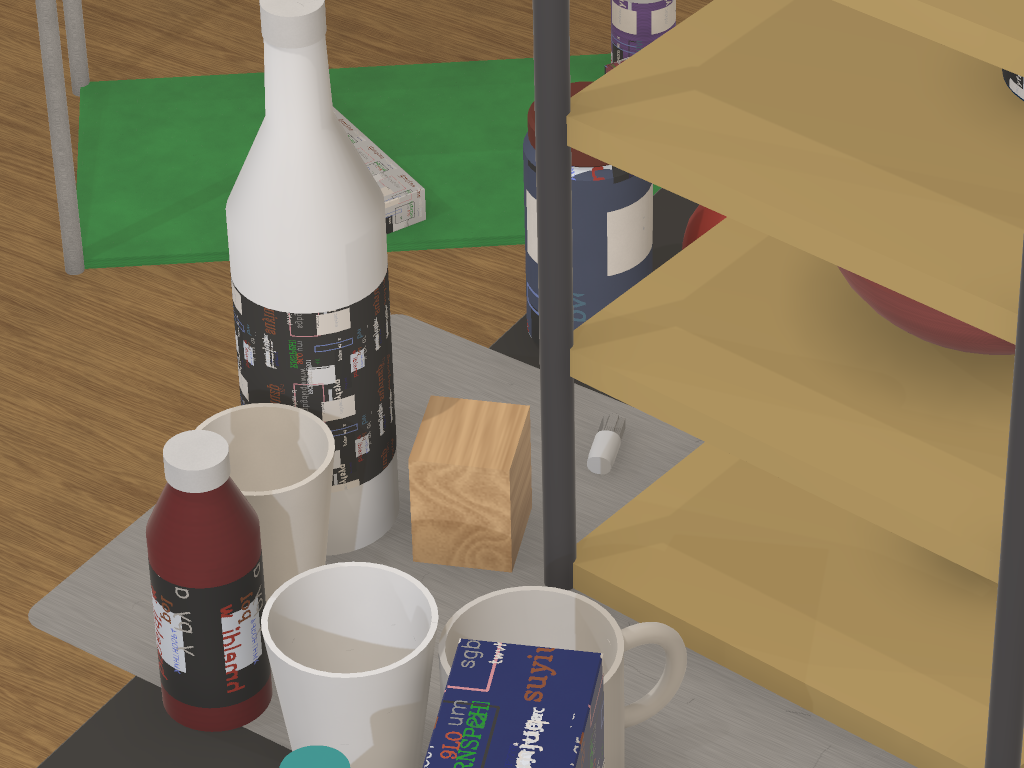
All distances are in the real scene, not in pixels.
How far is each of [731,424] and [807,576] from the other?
5.71 inches

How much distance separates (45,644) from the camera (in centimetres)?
311.4

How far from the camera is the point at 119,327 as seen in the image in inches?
136.03

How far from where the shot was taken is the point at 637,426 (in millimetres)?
2007

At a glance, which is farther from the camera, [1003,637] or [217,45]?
[217,45]

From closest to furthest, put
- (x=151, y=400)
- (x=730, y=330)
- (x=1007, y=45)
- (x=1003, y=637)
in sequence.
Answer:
1. (x=1007, y=45)
2. (x=1003, y=637)
3. (x=730, y=330)
4. (x=151, y=400)

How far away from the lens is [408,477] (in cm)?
197.7

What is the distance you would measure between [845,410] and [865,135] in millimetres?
135

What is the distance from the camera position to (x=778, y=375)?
1.797 meters

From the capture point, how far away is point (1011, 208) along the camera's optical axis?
167.2cm

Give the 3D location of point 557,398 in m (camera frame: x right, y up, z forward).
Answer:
(0.022, -0.007, 1.830)

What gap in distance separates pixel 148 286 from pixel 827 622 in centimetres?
172.8

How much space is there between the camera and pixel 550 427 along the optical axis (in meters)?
1.842

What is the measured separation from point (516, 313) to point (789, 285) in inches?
63.45

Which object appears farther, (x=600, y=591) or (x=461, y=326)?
(x=461, y=326)

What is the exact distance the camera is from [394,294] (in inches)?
137.27

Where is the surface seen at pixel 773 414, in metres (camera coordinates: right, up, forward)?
(0.120, -0.014, 1.773)

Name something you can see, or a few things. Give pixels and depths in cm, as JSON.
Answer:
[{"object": "bottle", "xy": [207, 589], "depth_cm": 177.4}, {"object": "plug", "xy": [606, 444], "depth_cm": 197.6}]
